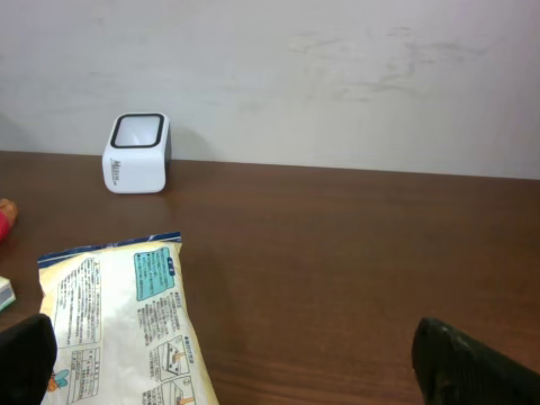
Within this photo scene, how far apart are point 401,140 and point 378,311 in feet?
1.11

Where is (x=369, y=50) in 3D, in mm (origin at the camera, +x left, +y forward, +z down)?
(-141, 537, -218)

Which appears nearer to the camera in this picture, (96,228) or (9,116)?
(96,228)

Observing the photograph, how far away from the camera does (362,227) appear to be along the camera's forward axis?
46.8 centimetres

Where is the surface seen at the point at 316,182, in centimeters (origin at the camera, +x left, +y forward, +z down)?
(-7.1, 57.8, -3.1)

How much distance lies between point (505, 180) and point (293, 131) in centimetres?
33.7

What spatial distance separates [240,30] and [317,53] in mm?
119

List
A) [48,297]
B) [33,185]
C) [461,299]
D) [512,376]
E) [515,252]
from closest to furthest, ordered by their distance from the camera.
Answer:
[512,376]
[48,297]
[461,299]
[515,252]
[33,185]

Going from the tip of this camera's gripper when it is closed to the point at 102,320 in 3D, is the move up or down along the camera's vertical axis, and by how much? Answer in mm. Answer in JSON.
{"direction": "down", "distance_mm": 59}

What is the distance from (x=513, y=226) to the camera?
1.593ft

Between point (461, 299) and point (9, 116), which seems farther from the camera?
point (9, 116)

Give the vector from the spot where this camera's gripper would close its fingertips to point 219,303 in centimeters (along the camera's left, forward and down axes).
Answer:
(3.7, 24.7, 6.0)

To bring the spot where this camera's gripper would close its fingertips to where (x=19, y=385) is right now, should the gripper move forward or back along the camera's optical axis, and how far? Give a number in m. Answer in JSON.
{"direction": "back", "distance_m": 0.019}

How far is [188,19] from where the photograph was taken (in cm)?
53.3

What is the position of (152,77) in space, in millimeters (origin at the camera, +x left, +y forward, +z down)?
(192, 578, -205)

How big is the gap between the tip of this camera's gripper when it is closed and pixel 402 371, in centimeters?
24.3

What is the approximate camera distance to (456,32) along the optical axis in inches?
20.45

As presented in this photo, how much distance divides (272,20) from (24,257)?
0.45m

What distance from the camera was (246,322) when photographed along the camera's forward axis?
12.73 inches

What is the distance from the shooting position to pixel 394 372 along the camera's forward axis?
288mm

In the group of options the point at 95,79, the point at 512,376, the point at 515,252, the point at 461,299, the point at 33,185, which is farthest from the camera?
the point at 95,79

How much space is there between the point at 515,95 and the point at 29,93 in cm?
78.0

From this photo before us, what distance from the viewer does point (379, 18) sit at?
1.696 ft

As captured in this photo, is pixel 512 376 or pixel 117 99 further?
pixel 117 99

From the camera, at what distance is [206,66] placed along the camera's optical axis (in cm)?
56.5

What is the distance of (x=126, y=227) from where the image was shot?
0.45 metres

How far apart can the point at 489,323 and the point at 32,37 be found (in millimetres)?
732
